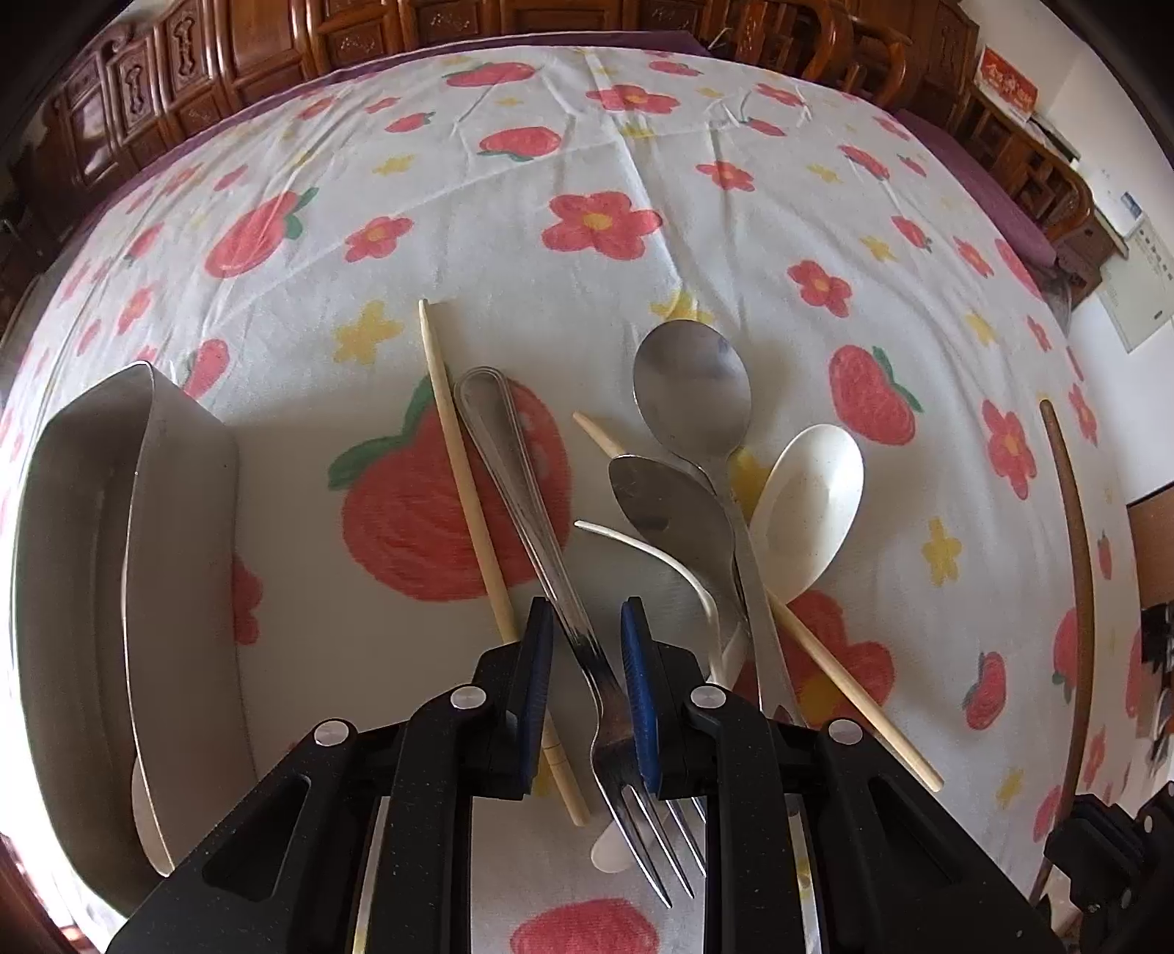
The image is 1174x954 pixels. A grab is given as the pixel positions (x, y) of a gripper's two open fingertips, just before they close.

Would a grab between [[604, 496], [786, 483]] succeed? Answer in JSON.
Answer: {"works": false, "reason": "misses"}

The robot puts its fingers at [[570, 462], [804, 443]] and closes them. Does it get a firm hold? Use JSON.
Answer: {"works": false, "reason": "slips"}

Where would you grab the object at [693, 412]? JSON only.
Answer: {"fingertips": [[600, 395], [772, 401]]}

